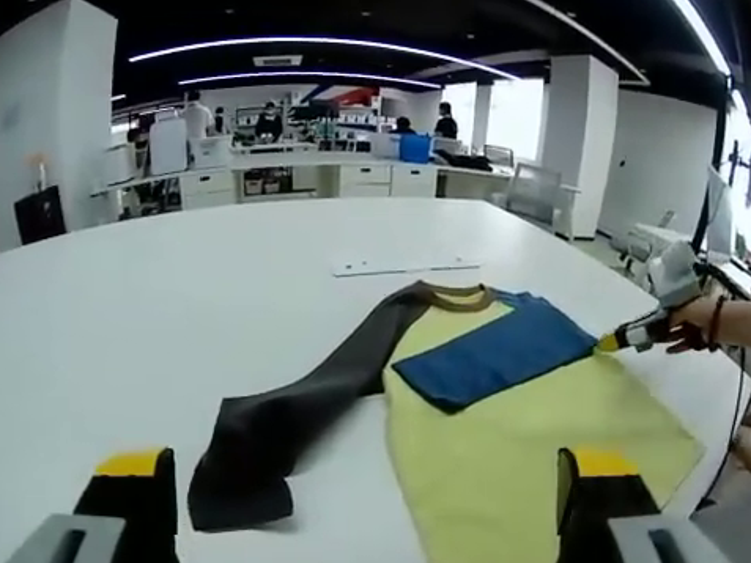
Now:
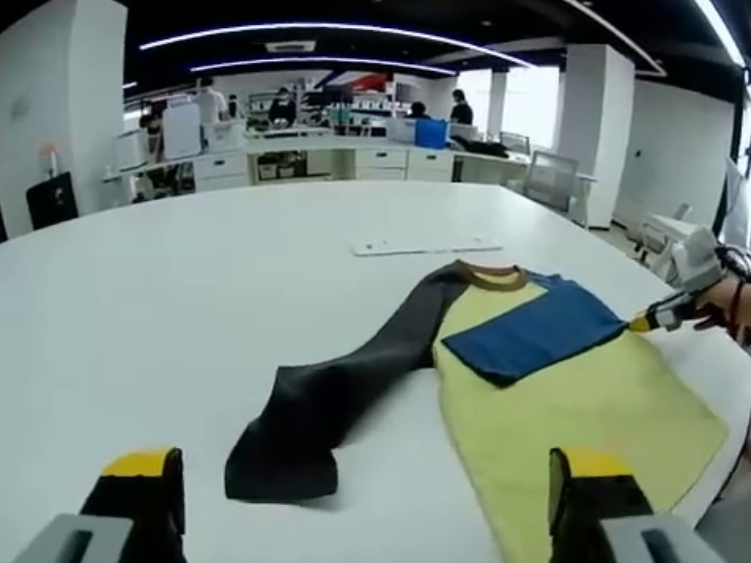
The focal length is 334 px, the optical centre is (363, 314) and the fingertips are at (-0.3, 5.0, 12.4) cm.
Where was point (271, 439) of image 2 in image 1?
[221, 473]
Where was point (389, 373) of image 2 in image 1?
[336, 401]
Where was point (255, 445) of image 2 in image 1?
[208, 479]
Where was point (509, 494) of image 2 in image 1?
[452, 524]
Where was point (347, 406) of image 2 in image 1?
[292, 436]
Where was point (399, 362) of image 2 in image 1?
[346, 389]
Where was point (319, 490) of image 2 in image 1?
[276, 514]
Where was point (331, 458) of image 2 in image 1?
[285, 485]
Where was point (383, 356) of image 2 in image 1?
[330, 384]
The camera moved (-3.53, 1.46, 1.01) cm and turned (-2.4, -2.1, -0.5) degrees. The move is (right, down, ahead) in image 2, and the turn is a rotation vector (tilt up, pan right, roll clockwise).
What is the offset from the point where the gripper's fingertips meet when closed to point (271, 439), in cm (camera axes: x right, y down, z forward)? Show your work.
Match in image 1: (221, 473)
Lens distortion: too large to triangulate
Depth by eye ≈ 23.5 cm
Right of the camera ≈ -7.0 cm
Down from the camera ≈ 9.5 cm
Offset = (right, down, depth) − fingertips = (-7.0, 9.5, 23.5) − (-0.3, 5.0, 12.4) = (-6.7, 4.5, 11.1) cm
Between the fingers? no
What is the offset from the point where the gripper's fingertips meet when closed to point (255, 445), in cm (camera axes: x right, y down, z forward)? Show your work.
Match in image 1: (208, 479)
Lens distortion: too large to triangulate
Depth by eye ≈ 23.3 cm
Right of the camera ≈ -8.3 cm
Down from the camera ≈ 10.1 cm
Offset = (right, down, depth) − fingertips = (-8.3, 10.1, 23.3) − (-0.3, 5.0, 12.4) = (-8.0, 5.1, 10.9) cm
Between the fingers? no
